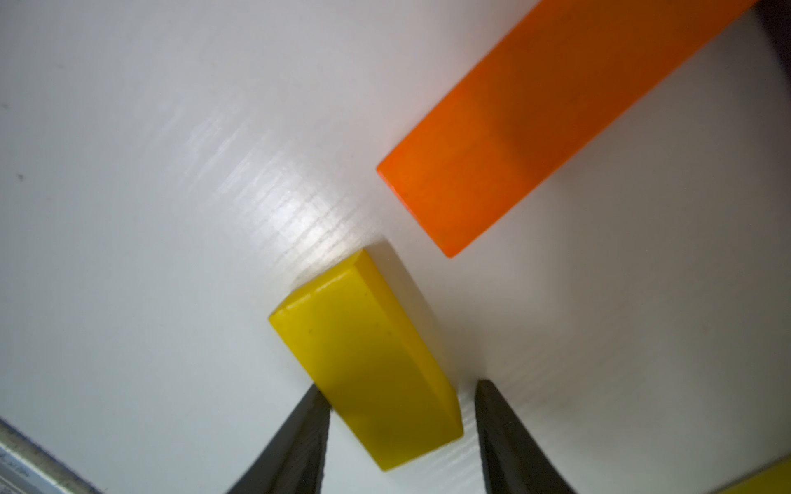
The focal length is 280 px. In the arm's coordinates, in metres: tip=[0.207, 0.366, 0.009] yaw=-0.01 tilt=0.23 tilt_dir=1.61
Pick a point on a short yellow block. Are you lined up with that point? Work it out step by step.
Short yellow block: at (363, 355)
Where the gripper would land: (397, 402)
Error right in the picture ≈ -0.009 m
Error up in the picture ≈ 0.027 m
Picture right, in the arm's axes = (cos(yaw), sin(yaw)) = (cos(-0.01), sin(-0.01)) = (1.000, -0.010)
Picture up, in the arm's axes = (-sin(yaw), cos(yaw)) = (0.010, 1.000)
Move = error right × picture right + error up × picture up = -0.009 × (1.000, -0.010) + 0.027 × (0.010, 1.000) = (-0.009, 0.027) m
Goal = tip + move = (0.207, 0.366) + (-0.009, 0.027) = (0.198, 0.393) m
Distance to move = √((-0.009)² + 0.027²) = 0.028 m
Lined up (within 0.02 m)? 0.028 ≥ 0.02, so no
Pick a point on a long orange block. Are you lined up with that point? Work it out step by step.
Long orange block: at (548, 115)
Where the gripper would land: (397, 402)
Error right in the picture ≈ 0.034 m
Error up in the picture ≈ 0.083 m
Picture right, in the arm's axes = (cos(yaw), sin(yaw)) = (cos(-0.01), sin(-0.01)) = (1.000, -0.010)
Picture up, in the arm's axes = (-sin(yaw), cos(yaw)) = (0.010, 1.000)
Move = error right × picture right + error up × picture up = 0.034 × (1.000, -0.010) + 0.083 × (0.010, 1.000) = (0.035, 0.083) m
Goal = tip + move = (0.207, 0.366) + (0.035, 0.083) = (0.242, 0.449) m
Distance to move = √(0.035² + 0.083²) = 0.090 m
Lined up (within 0.02 m)? 0.090 ≥ 0.02, so no
